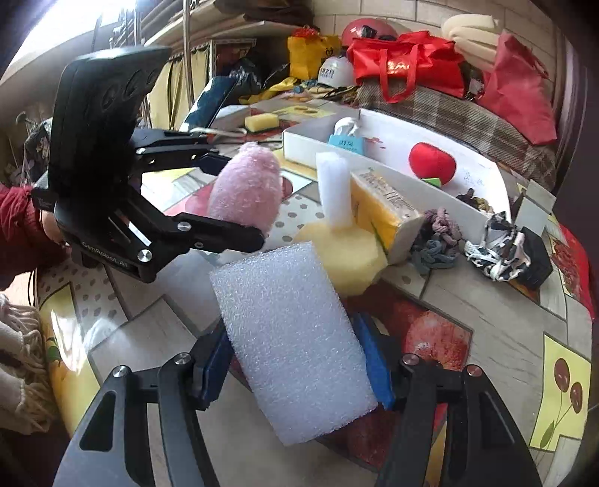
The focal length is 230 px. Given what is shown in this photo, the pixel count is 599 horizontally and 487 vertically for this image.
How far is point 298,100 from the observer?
0.63 metres

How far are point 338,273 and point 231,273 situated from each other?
2.63 inches

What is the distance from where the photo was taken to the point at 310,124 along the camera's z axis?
1.020 ft

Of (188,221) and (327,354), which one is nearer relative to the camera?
(327,354)

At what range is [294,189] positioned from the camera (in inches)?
9.86

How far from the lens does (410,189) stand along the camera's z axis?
0.21 m

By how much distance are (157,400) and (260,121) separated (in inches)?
17.28

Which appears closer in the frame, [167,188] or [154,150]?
[154,150]

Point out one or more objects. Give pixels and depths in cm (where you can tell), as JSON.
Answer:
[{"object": "black box", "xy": [535, 254]}, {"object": "yellow sponge", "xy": [344, 254], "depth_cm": 14.8}, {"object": "white foam block", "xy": [291, 336], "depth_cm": 8.8}, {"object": "yellow box", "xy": [389, 213], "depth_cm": 14.8}, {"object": "black-and-white cloth", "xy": [493, 247], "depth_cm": 15.4}]

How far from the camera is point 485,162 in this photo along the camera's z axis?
29.3cm

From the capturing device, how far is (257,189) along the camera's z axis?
0.12 metres

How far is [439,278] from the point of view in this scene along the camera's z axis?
0.17m

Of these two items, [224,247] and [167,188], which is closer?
[224,247]

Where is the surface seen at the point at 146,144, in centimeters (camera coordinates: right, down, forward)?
(-11.1, -8.1, 12.9)

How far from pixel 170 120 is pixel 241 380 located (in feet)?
5.46

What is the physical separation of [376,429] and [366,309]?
0.271ft

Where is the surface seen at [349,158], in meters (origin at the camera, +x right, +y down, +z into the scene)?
(0.057, -0.106, 0.236)

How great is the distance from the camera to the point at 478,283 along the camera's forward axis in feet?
0.54
